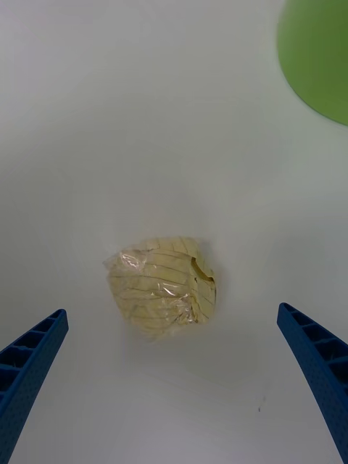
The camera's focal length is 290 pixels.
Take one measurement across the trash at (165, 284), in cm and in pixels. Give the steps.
True span ≈ 6.3 cm
Opposite edges: (115, 301), (211, 269)
Apparent span = √((211 − 115)² + (301 − 269)²) = 101 px
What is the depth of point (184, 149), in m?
0.23
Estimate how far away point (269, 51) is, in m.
0.23
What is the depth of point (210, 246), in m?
0.22
